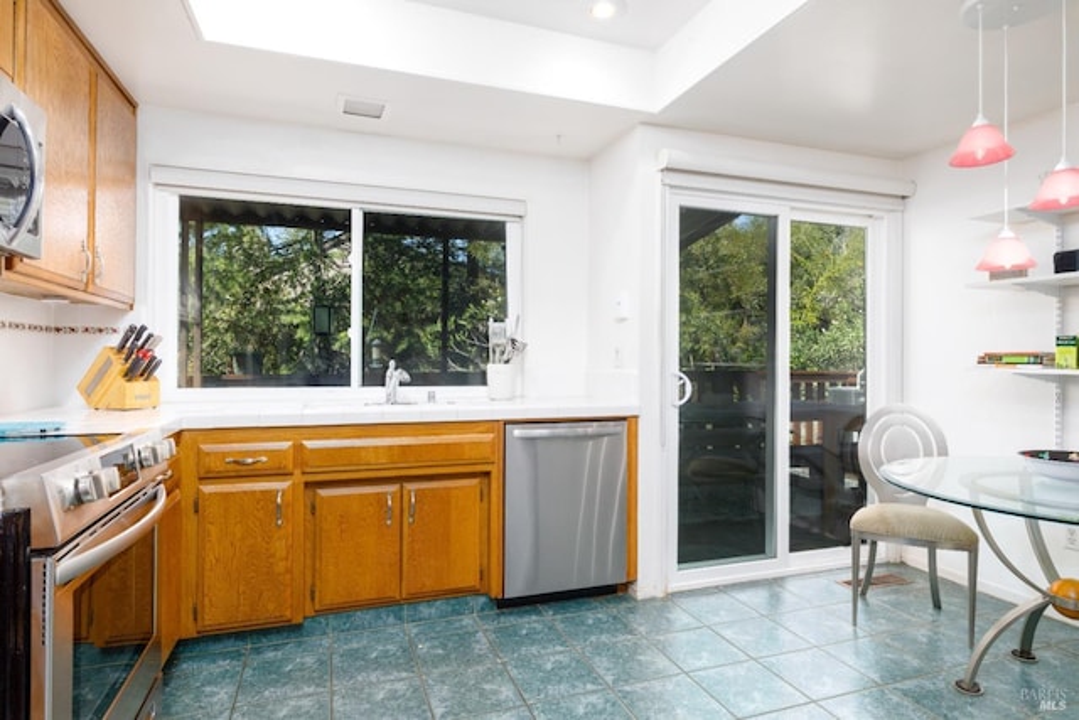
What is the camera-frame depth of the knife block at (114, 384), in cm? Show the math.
Edge pixels: (77, 385), (159, 385)
Physical span parallel to the image plane ≈ 33.9 cm
Span in pixels = 159 − 77 = 82 px
Focal length ≈ 610 px
Distance = focal length × physical span / span in pixels = 610 × 33.9 / 82 = 252.2 cm
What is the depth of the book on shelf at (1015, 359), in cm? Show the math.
Edge pixels: (976, 358), (1054, 359)
Physical span parallel to the image plane ≈ 33.5 cm
Span in pixels = √((1054 − 976)² + (359 − 358)²) = 78 px
Distance = focal length × physical span / span in pixels = 610 × 33.5 / 78 = 262.0 cm
